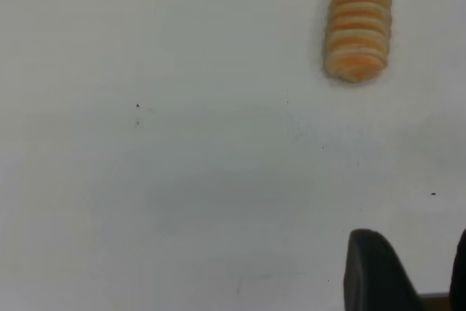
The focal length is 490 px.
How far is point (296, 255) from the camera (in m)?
0.43
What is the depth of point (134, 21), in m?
0.56
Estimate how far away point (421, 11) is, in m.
0.55
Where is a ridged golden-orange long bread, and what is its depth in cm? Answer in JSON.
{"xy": [358, 21], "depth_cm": 49.2}
